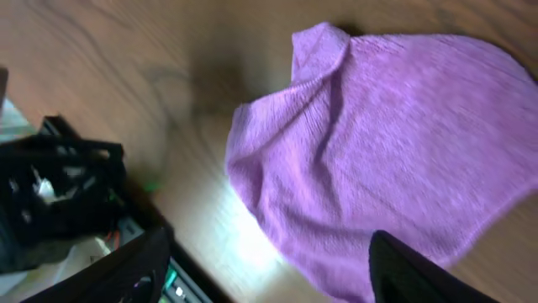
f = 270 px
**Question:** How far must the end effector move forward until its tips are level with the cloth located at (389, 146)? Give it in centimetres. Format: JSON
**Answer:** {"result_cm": 17.1}

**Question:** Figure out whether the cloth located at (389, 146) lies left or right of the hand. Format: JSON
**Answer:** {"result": "right"}

